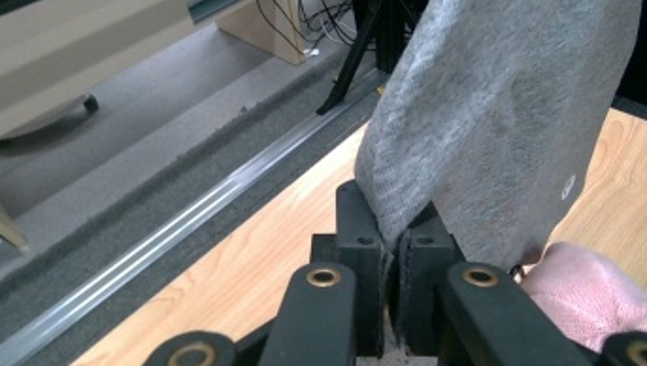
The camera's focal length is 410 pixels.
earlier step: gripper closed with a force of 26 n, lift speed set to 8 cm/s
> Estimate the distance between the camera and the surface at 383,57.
154.7 cm
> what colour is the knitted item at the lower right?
the knitted item is pink.
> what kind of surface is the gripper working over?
it's working over a light wooden tabletop.
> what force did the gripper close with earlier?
26 n
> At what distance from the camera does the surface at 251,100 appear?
155.3 cm
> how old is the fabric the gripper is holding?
can't tell from a photo
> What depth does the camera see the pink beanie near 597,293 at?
16.5 cm
